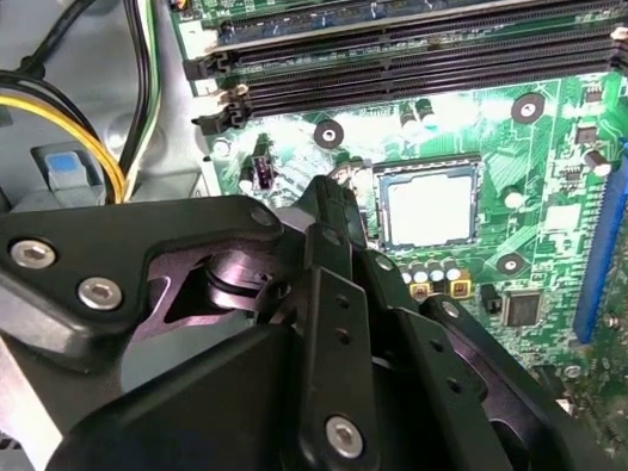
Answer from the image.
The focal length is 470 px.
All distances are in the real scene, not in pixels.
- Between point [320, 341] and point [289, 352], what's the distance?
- 0.7 cm
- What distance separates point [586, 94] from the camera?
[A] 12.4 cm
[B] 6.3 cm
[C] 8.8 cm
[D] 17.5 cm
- [D] 17.5 cm
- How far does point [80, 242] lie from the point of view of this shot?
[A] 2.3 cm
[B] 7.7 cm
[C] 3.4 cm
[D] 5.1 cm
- [B] 7.7 cm
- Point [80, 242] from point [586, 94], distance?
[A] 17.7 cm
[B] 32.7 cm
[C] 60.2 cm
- [A] 17.7 cm
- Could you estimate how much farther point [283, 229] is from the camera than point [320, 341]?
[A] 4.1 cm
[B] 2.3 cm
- [A] 4.1 cm
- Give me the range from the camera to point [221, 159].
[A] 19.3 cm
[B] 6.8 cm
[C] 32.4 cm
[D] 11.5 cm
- [A] 19.3 cm
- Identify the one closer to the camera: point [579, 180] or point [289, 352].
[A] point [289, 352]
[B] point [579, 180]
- [A] point [289, 352]
